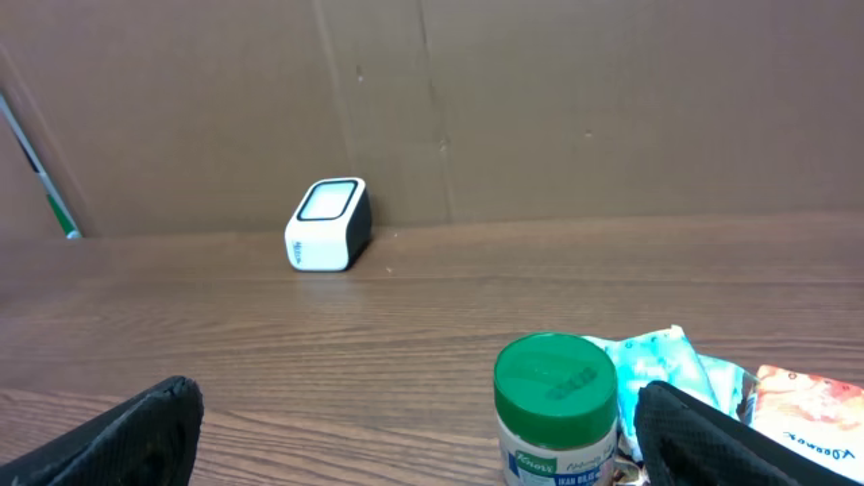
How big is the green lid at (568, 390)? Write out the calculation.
True size ≈ 6.2 cm
Opposite edges: (494, 390), (616, 390)
Size in pixels = 616 − 494 = 122 px
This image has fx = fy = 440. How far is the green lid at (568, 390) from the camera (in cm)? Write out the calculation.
Distance from the camera = focal length × true size / size in pixels = 440 × 6.2 / 122 = 22.4 cm
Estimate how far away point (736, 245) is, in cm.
47.2
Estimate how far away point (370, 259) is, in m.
0.584
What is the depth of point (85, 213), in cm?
88.0
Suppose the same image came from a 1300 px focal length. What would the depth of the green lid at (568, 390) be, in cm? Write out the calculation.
Distance from the camera = focal length × true size / size in pixels = 1300 × 6.2 / 122 = 66.1 cm
